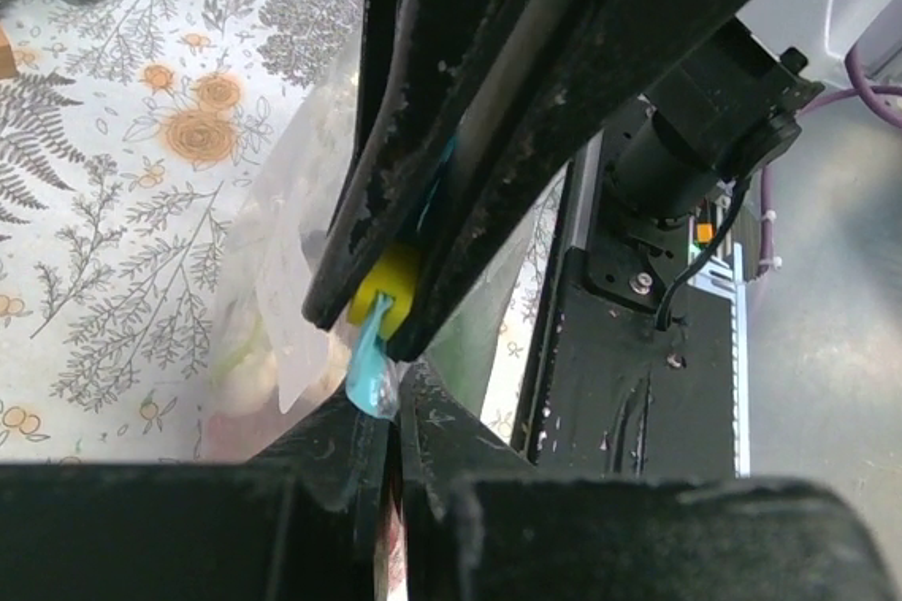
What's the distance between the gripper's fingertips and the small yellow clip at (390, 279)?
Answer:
0.054 metres
